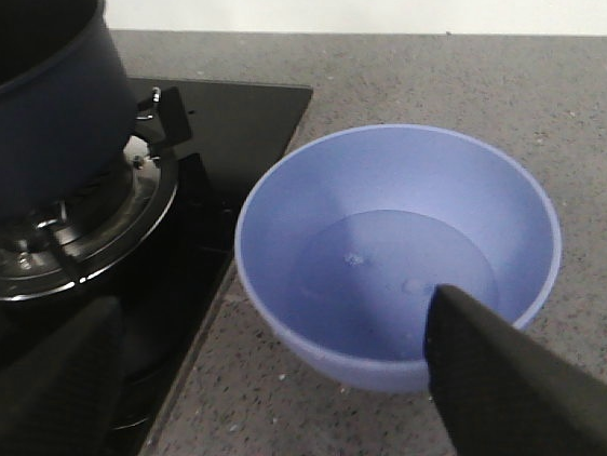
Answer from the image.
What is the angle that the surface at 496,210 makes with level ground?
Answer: Roughly 72 degrees
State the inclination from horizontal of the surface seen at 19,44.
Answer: Roughly 67 degrees
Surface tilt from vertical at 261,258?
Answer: Roughly 14 degrees
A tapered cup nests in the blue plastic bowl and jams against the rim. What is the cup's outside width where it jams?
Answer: Roughly 14.1 centimeters
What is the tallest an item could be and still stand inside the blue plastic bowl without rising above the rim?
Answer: Roughly 6.3 centimeters
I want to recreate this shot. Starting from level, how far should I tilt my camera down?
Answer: Roughly 48 degrees
